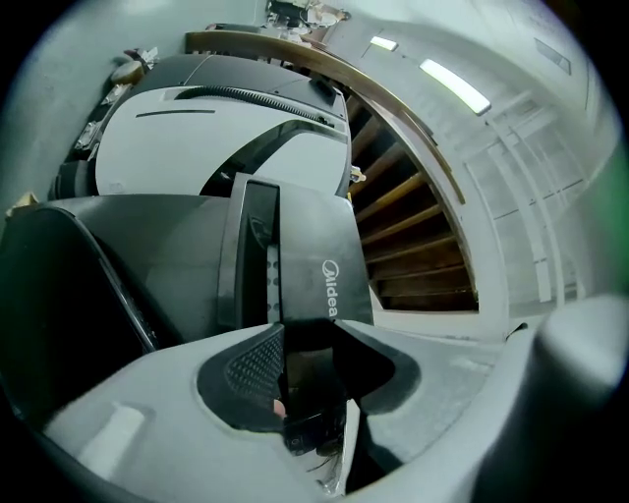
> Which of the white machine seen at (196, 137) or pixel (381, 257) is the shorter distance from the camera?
It looks like the white machine seen at (196, 137) is nearer.
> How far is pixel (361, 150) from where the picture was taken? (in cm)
I'd estimate 125.3 cm.
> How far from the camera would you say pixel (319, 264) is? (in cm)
The depth is 11.4 cm.
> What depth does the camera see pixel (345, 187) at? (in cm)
I'd say 48.7 cm.
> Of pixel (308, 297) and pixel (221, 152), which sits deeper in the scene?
Pixel (221, 152) is the more distant one.
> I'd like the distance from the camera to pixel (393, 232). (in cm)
Approximately 143.2 cm.
